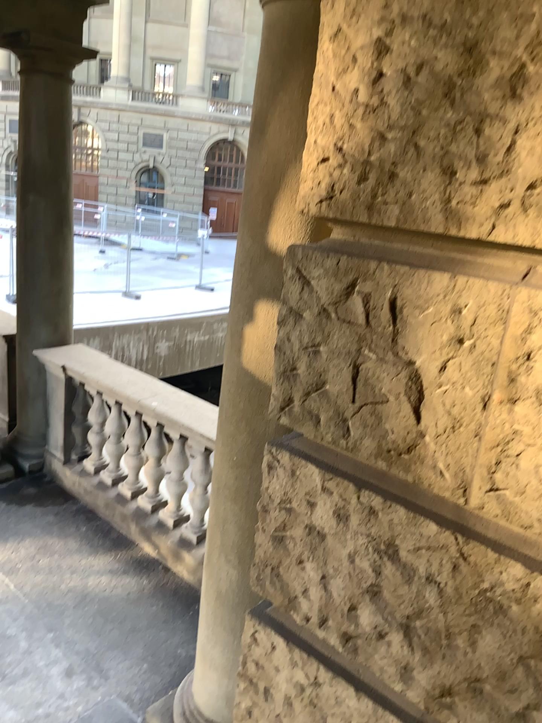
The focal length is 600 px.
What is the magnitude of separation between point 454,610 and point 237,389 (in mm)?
1085

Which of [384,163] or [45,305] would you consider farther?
[45,305]

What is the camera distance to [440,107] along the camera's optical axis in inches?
44.1

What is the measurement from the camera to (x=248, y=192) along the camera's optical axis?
77.4 inches

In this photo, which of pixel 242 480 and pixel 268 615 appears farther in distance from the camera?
pixel 242 480

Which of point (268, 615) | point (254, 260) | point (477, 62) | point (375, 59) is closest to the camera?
point (477, 62)

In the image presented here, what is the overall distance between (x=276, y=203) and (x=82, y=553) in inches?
111

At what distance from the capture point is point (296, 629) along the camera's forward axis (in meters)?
1.62

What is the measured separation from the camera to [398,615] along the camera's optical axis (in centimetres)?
134

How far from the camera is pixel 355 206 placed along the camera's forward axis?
1.27 metres

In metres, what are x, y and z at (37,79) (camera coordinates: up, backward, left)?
(1.88, -4.12, 1.60)

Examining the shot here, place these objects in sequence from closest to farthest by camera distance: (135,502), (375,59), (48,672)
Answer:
(375,59) < (48,672) < (135,502)

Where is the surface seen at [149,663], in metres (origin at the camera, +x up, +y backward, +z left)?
(-1.53, -2.97, 0.60)

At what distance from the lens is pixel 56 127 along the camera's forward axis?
4.23 metres

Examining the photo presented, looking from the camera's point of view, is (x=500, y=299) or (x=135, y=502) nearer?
(x=500, y=299)

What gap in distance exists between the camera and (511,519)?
1.14 m

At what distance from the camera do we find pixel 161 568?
3697mm

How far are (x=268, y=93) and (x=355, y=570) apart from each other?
1.41 meters

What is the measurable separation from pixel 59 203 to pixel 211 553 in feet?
10.0

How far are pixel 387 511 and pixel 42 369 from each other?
12.8ft

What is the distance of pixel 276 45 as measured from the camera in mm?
1799

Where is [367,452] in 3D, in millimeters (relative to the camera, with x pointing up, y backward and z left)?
(-221, -1350, -218)

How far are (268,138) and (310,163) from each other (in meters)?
0.63
